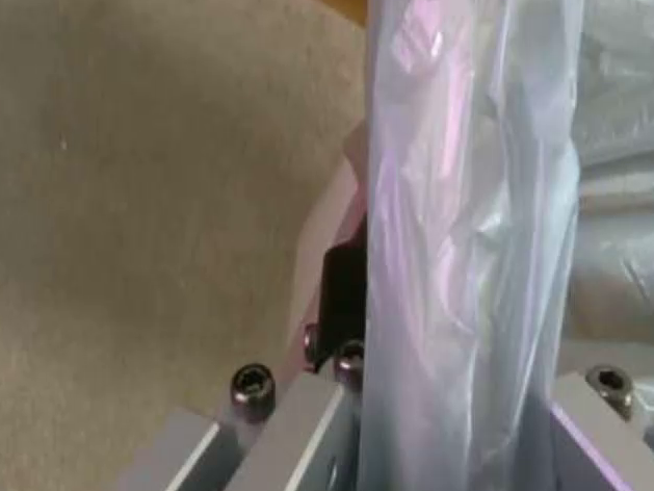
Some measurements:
The distance from the camera to the spot at x=461, y=308 is 8.8 cm.
The spot at x=228, y=233 lies at roughly 42.0 cm from the camera.
The nearer to the camera, of the spot at x=258, y=191 and the spot at x=443, y=442, is the spot at x=443, y=442.
Of the two, the spot at x=41, y=314 and the spot at x=244, y=186, the one nearest the camera is the spot at x=41, y=314.
